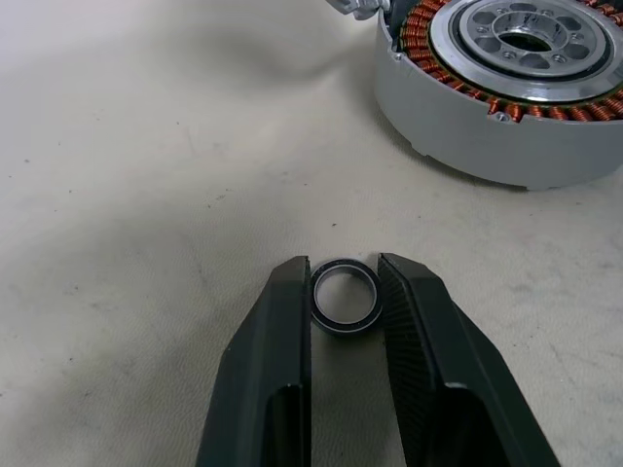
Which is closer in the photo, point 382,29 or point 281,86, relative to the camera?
point 382,29

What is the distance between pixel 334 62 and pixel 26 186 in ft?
0.391

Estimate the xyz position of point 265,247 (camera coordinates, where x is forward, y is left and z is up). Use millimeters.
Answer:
(110, 13, -4)

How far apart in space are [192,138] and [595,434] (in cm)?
13.9

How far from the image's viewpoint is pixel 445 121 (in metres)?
0.105

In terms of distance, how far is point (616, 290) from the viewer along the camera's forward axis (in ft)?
0.328

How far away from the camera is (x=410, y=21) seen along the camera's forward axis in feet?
0.422

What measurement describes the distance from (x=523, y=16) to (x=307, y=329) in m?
0.126

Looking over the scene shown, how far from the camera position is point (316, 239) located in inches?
4.37

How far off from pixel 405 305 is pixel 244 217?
0.193ft

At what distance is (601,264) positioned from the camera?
0.104 m

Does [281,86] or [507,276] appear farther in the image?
[281,86]

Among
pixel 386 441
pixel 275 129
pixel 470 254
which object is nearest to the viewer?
pixel 386 441

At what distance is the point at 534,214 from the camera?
11.3 centimetres

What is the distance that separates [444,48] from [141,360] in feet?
0.408

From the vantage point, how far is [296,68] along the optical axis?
5.96 inches

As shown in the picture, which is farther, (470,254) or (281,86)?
(281,86)

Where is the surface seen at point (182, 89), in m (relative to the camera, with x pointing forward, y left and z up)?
(0.148, 0.049, 0.056)

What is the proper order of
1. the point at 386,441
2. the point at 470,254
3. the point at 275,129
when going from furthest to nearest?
the point at 275,129
the point at 470,254
the point at 386,441

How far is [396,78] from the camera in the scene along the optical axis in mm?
112

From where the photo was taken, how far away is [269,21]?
0.168 metres

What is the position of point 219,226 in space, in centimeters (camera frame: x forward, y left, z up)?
(11.5, 2.7, 0.3)

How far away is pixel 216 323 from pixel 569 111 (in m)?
0.112
